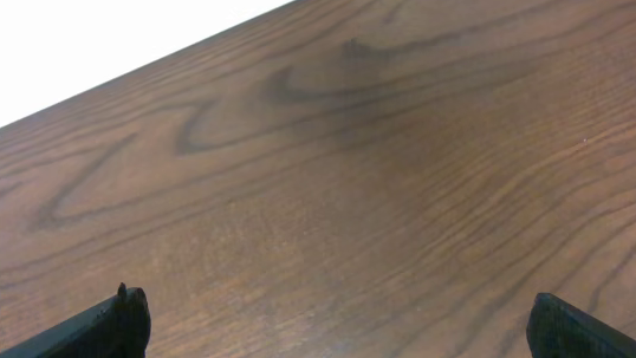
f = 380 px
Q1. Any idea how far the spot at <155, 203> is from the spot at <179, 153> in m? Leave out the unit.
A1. 0.047

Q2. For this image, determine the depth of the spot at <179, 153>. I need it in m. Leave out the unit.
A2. 0.337

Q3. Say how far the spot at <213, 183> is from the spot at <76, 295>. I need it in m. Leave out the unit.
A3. 0.141

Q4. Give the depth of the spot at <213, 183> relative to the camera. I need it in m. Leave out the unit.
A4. 0.323

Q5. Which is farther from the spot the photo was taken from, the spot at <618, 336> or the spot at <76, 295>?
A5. spot at <76, 295>

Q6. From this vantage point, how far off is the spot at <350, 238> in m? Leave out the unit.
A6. 0.292

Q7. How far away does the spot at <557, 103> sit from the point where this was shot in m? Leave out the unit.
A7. 0.294

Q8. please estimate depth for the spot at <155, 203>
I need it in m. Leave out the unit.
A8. 0.327

